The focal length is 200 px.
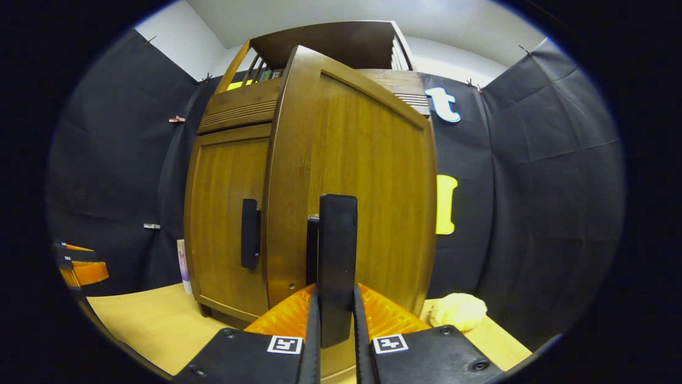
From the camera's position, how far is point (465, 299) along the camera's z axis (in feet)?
1.37

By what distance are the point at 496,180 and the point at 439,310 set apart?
0.87m

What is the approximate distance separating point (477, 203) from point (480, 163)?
25.8 centimetres

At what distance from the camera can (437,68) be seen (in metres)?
1.07

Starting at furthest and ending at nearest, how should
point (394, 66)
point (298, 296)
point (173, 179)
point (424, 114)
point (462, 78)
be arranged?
point (462, 78) > point (173, 179) > point (394, 66) > point (424, 114) > point (298, 296)

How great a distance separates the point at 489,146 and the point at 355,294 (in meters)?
1.25

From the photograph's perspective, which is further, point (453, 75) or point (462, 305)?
point (453, 75)

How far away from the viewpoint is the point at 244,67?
1.03m

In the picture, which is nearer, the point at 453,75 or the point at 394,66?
the point at 394,66

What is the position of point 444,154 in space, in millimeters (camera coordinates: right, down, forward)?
(550, -229, 925)

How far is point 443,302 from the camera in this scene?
1.549 ft

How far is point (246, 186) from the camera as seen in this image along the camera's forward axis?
356 millimetres

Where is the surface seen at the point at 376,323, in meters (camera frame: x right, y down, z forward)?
(0.019, 0.077, 0.079)

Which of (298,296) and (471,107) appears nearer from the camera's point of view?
(298,296)

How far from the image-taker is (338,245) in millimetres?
119

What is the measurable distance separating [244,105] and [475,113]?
1273 mm

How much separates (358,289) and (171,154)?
123.3 cm

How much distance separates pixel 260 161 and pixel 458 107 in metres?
1.20

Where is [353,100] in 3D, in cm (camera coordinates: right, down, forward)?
(1.5, -11.7, 19.8)

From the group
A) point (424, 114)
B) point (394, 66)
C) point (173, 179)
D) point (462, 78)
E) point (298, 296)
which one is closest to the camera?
point (298, 296)

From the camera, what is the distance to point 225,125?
0.39 m

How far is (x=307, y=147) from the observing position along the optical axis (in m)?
0.16

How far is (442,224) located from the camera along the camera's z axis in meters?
0.88
